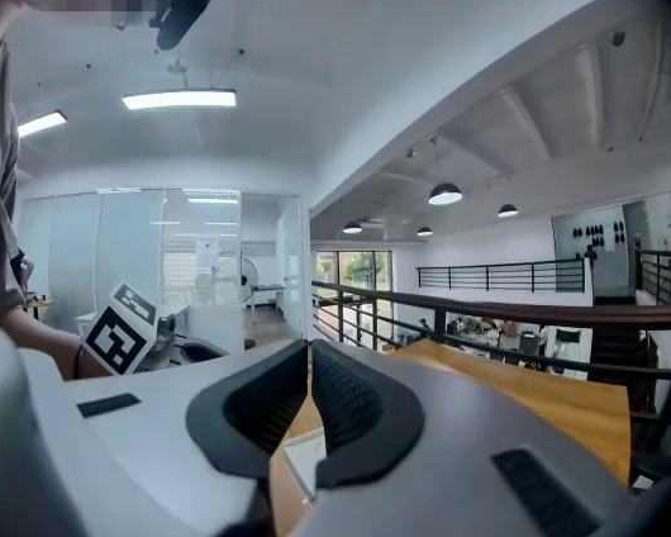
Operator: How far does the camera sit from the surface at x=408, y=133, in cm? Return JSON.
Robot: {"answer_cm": 115.4}
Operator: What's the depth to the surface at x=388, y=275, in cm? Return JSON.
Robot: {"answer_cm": 746.7}
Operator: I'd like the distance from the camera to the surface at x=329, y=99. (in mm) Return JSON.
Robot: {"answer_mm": 2062}
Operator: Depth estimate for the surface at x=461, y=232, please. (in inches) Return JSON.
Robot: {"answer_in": 242.7}
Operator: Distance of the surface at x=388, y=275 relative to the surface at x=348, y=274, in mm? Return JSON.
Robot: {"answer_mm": 1753}
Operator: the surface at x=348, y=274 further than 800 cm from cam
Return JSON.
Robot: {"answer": false}
